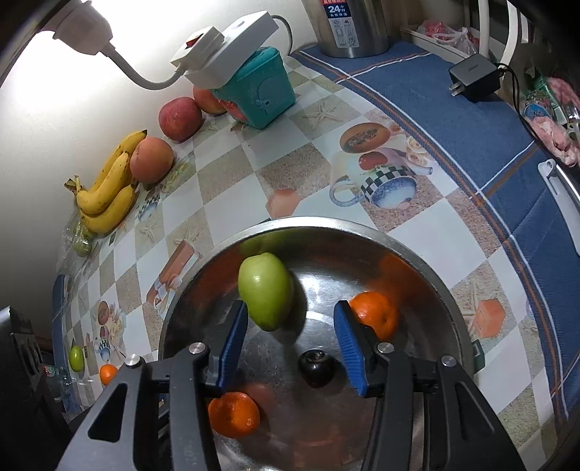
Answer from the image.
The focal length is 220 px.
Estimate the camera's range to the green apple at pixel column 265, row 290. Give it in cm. That's 13.8 cm.
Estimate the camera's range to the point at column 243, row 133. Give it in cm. That's 25.4 cm.
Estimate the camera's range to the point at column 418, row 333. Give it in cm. That's 12.3 cm.
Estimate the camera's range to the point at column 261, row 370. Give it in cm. That's 15.8 cm.
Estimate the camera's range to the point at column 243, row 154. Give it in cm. That's 23.8 cm.
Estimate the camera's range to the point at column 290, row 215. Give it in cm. That's 18.9 cm.
